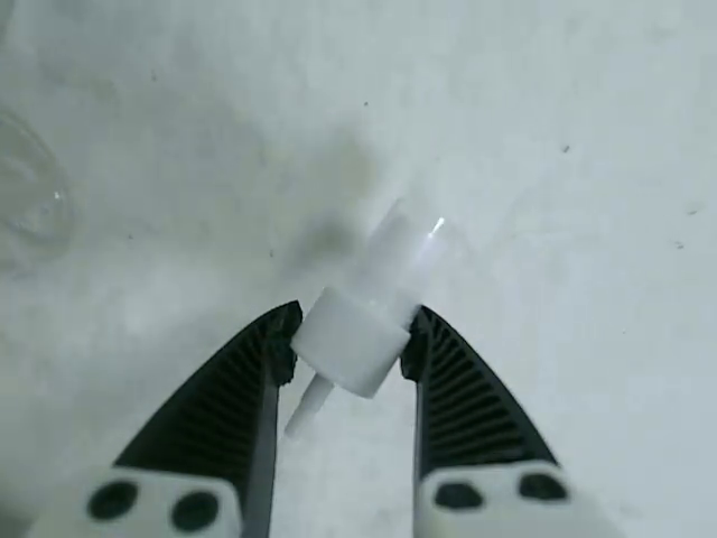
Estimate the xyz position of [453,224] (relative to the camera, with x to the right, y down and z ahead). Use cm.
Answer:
(2.5, -1.3, 14.6)

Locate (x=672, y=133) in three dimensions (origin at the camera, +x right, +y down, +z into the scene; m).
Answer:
(0.087, -0.039, 0.144)

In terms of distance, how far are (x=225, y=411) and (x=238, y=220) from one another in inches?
2.38

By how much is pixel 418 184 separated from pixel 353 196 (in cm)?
1.9

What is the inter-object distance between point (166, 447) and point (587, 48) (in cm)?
13.8

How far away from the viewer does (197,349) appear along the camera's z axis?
0.491 feet

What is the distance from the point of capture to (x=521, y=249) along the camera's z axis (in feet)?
0.492

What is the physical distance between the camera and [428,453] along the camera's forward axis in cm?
8.8

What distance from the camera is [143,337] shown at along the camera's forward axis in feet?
0.484

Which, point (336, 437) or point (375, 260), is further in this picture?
point (336, 437)

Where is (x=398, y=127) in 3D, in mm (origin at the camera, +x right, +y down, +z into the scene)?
(8, -38, 137)

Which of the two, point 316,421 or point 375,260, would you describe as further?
point 316,421

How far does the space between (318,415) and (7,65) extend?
0.418 ft

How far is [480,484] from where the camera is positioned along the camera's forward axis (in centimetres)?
7.7

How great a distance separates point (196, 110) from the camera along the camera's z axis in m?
0.131

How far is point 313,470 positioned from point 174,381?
0.054 m

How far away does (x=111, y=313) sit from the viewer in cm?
14.5

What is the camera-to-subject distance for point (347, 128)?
13.6 cm

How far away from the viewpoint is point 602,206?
148 mm

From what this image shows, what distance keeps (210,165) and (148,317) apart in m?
0.048
